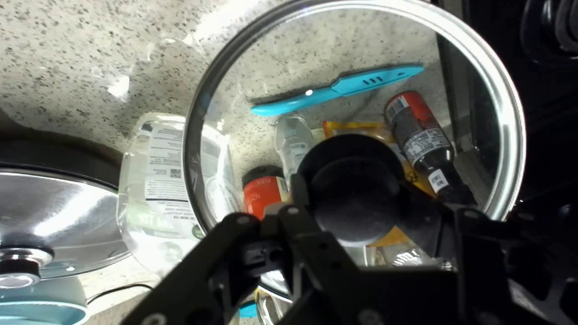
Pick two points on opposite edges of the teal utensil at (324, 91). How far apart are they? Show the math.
True span ~ 19.7 cm
Edges: (252, 112), (421, 65)
Apparent span = sqrt((421 - 252)**2 + (112 - 65)**2) = 175 px
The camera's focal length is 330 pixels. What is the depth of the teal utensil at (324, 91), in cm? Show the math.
Depth = focal length * true span / apparent span = 330 * 19.7 / 175 = 37.1 cm
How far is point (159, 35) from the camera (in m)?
0.279
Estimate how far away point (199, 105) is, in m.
0.188
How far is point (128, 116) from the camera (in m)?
0.345
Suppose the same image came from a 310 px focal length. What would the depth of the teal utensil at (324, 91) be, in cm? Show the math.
Depth = focal length * true span / apparent span = 310 * 19.7 / 175 = 34.9 cm
